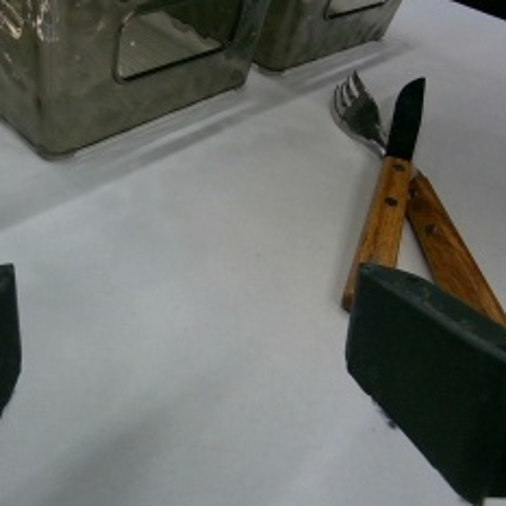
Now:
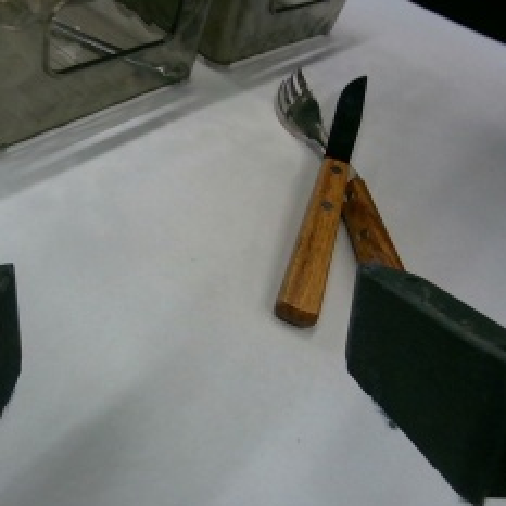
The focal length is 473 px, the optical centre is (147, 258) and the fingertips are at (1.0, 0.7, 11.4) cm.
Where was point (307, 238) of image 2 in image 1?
[372, 234]
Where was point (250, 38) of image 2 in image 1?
[304, 44]
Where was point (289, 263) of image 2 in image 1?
[355, 258]
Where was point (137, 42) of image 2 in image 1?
[194, 53]
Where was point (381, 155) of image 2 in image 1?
[443, 155]
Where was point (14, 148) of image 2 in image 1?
[81, 153]
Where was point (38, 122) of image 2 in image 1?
[104, 128]
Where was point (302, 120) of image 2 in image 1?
[359, 122]
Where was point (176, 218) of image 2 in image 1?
[239, 216]
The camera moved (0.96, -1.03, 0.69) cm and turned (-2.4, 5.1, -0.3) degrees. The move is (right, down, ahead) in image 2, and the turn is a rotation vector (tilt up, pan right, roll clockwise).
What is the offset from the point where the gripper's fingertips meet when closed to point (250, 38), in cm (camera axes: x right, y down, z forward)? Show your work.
Same point in image 1: (304, 44)
Lens distortion: small
Without the rotation = (304, 44) rotated by (2.4, -5.1, 0.3) degrees = (262, 26)
Disparity in x = 262 - 250 = 12 px
Pixels from centre = 262 - 147 = 115 px
Depth = (focal length * move right - pixels from centre * move ahead) / disparity = (473 * 0.96 - 115 * 0.69) / 12 = (454.08 - 79.35) / 12 = 374.73 / 12 = 31.2 cm
Right of the camera ~ 6.9 cm
Down from the camera ~ -14.7 cm
Offset = (right, down, depth) - fingertips = (6.9, -14.7, 31.2) - (1.0, 0.7, 11.4) = (5.9, -15.4, 19.8) cm
Between the fingers? no
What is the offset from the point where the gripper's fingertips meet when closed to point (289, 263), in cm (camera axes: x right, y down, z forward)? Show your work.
Same point in image 1: (355, 258)
Lens distortion: small
Without the rotation = (355, 258) rotated by (2.4, -5.1, 0.3) degrees = (307, 239)
Disparity in y = 239 - 263 = -24 px
Pixels from centre = 239 - 258 = -19 px
Depth = (focal length * move down - pixels from centre * move ahead) / disparity = (473 * (-1.03) - (-19) * 0.69) / (-24) = (-487.19 - (-13.11)) / (-24) = -474.08 / (-24) = 19.8 cm
Right of the camera = (x - centre x) * depth / focal length = (289 - 147) * 19.8 / 473 = 5.9 cm
Down from the camera = (y - centre y) * depth / focal length = (263 - 258) * 19.8 / 473 = 0.2 cm
Offset = (right, down, depth) - fingertips = (5.9, 0.2, 19.8) - (1.0, 0.7, 11.4) = (4.9, -0.5, 8.4) cm
Between the fingers? no
